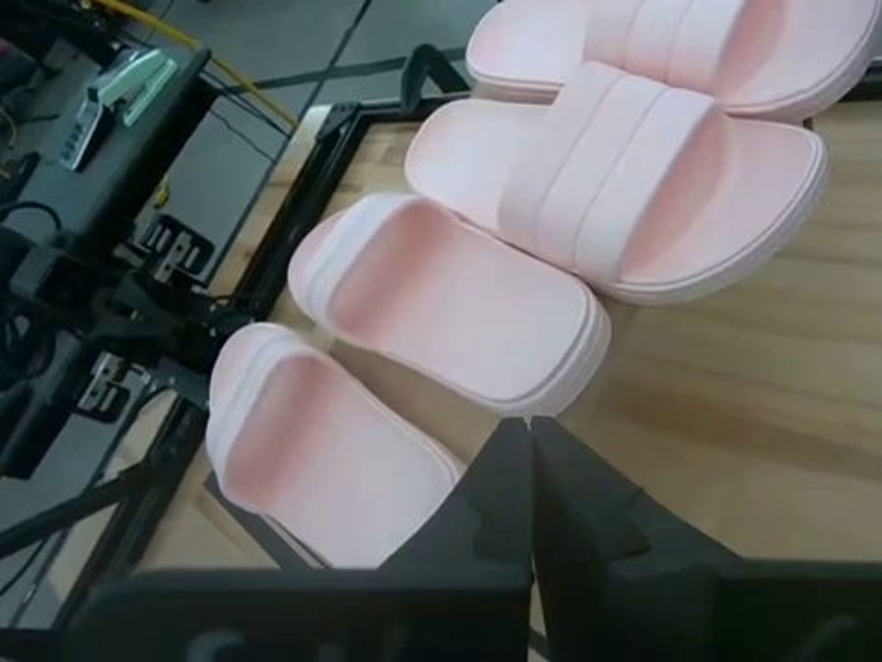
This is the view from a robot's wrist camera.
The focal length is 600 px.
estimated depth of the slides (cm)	34
